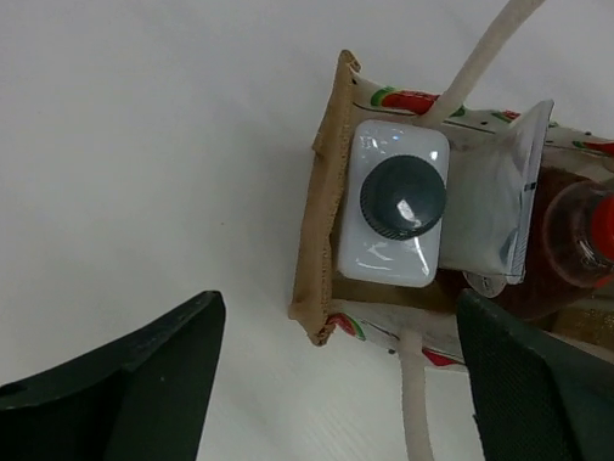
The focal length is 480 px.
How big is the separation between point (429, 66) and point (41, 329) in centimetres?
36.6

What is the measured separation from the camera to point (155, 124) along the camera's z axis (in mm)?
377

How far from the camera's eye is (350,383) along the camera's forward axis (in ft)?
1.192

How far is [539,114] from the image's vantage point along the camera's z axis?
0.187m

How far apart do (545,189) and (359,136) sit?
10.4 centimetres

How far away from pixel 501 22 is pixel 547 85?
26.1 centimetres

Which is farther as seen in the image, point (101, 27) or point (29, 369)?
point (101, 27)

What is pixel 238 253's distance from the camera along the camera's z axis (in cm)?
36.9

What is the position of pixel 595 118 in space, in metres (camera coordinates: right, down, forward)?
(0.248, -0.096, 0.395)

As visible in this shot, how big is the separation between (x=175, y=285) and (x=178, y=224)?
0.046 m

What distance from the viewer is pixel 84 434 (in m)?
0.072

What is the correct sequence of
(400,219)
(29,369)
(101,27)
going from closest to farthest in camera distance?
(400,219) < (29,369) < (101,27)

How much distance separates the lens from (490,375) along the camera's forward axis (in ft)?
0.372

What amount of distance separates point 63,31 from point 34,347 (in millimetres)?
243

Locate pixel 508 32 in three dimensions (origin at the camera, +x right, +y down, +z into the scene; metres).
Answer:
(0.077, -0.075, 0.177)

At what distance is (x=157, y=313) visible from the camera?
0.362 metres

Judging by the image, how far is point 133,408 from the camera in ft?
0.287

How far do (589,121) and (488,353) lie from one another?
363mm

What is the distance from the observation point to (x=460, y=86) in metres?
0.206

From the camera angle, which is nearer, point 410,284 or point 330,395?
point 410,284

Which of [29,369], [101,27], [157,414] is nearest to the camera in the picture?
[157,414]

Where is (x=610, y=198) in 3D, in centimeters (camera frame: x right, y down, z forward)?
(12.9, -1.3, 19.3)

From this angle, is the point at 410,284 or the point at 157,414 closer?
the point at 157,414
